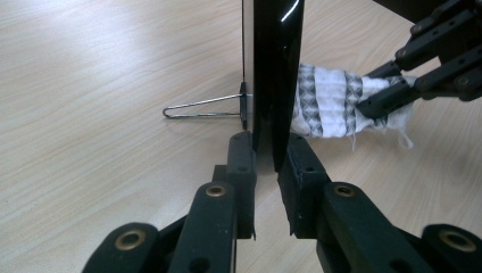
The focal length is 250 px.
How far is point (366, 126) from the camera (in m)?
0.21
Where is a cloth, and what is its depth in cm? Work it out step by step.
Position in the image: (332, 90)
Edges: (351, 136), (359, 76)
Size in pixels = √((359 − 351)² + (136 − 76)²) = 61 px
Actual size ≈ 5.1 cm
Distance = focal length × actual size ÷ size in pixels = 250 × 5.1 ÷ 61 = 20.9 cm
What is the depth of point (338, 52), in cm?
33.7
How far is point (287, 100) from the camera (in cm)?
7.4
